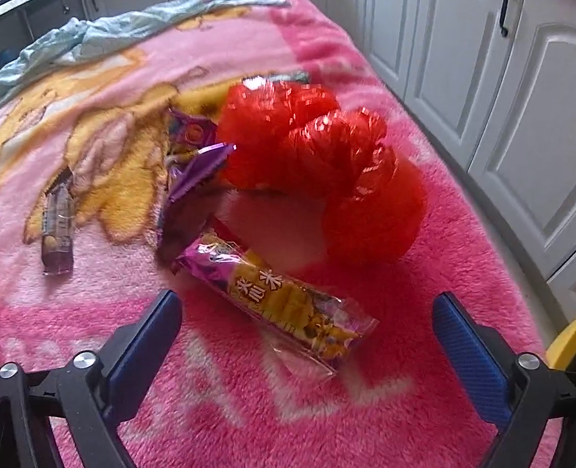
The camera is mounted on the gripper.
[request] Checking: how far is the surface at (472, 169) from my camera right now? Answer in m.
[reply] approximately 0.782 m
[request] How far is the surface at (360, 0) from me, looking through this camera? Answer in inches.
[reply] approximately 41.3 in
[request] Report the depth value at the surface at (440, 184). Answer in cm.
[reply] approximately 16.6 cm
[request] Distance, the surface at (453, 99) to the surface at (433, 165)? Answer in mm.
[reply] approximately 786 mm
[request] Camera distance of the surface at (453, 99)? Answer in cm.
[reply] approximately 76.3 cm
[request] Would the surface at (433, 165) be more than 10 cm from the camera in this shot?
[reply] yes
